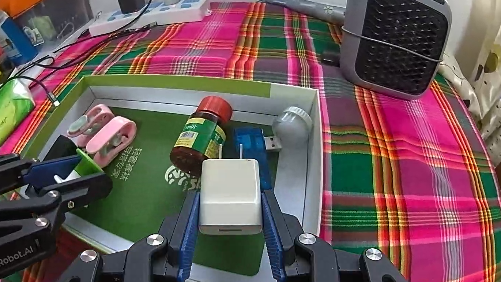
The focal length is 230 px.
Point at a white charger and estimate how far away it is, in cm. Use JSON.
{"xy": [230, 207], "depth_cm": 10.9}
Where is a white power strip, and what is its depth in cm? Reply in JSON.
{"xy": [188, 10], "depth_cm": 33.1}
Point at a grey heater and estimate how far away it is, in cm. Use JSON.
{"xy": [397, 23], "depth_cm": 14.0}
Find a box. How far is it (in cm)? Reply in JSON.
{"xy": [147, 95], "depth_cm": 20.8}
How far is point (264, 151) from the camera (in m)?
0.15
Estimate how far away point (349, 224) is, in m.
0.13
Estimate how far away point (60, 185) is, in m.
0.11
